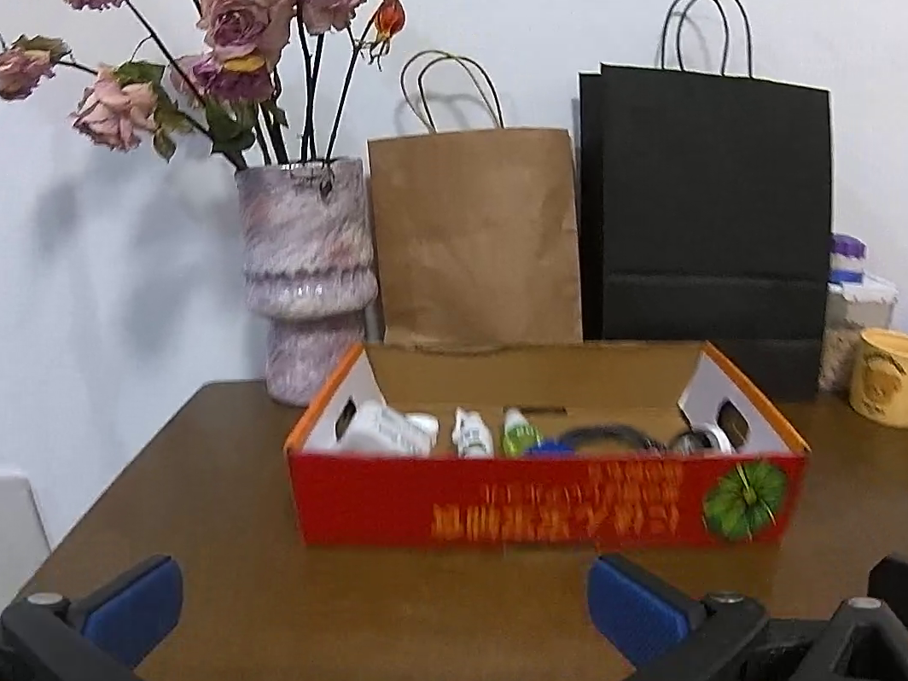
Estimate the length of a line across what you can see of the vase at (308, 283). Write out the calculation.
Actual size: about 12.8 cm
Edges: (245, 289), (375, 277)
Size in the image = sqrt((375 - 245)^2 + (289 - 277)^2) = 131 px
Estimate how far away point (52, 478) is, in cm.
86.9
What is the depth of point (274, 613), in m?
0.356
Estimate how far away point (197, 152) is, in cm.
67.6
